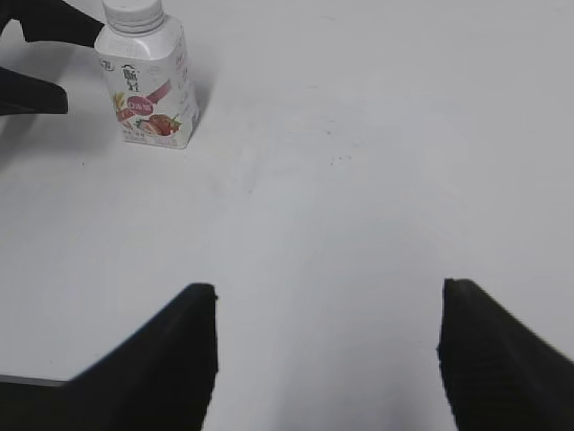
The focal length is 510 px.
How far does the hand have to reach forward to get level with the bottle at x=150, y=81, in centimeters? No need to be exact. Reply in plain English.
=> Along the gripper's pointing direction, the bottle at x=150, y=81 lies ahead of the fingertips by 30 cm.
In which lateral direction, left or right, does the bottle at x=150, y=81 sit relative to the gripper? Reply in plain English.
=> The lateral correction needed for the bottle at x=150, y=81 is to the left.
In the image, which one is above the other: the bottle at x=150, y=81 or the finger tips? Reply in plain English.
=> The bottle at x=150, y=81 appears above the finger tips in the image.
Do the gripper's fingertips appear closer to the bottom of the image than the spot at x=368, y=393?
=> No.
